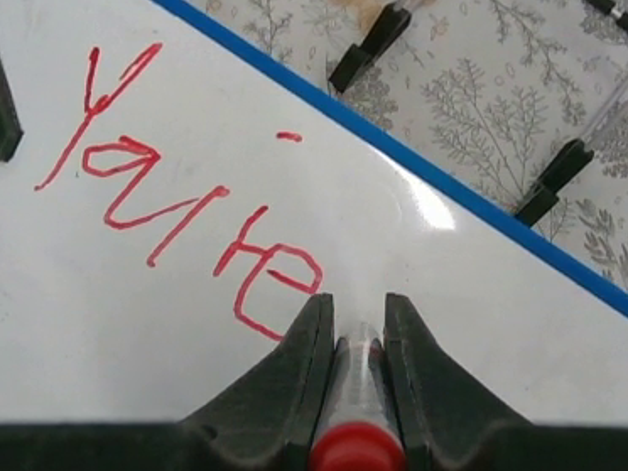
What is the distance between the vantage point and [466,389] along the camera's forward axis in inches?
3.68

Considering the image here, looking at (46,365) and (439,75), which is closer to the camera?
(46,365)

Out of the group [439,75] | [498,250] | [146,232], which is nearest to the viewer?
[498,250]

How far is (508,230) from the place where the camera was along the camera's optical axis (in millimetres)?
203

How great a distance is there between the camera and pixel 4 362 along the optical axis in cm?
24.1

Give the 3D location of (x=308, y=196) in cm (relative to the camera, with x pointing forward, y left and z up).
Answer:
(21.5, 0.2, 1.3)

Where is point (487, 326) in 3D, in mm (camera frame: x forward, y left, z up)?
(203, -54, -28)

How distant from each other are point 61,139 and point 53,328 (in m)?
0.065

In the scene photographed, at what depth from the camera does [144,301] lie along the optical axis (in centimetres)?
22.7

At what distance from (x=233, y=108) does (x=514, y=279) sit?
0.105m

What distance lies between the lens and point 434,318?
20.5 centimetres

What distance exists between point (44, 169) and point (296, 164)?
3.49 inches

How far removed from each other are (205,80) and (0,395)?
0.431ft

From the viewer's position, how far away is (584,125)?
0.443 meters

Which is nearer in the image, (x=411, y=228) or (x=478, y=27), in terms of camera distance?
(x=411, y=228)

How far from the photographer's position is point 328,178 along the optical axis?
21.3 cm

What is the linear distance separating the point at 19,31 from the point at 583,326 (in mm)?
212

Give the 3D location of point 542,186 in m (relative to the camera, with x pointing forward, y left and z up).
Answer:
(0.404, -0.143, 0.031)

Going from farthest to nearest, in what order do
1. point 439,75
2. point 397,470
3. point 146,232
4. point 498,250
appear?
point 439,75
point 146,232
point 498,250
point 397,470

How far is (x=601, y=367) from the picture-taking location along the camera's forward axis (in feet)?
0.648

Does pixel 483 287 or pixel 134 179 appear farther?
pixel 134 179

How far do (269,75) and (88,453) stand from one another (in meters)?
0.191

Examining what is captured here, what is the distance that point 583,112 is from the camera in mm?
445
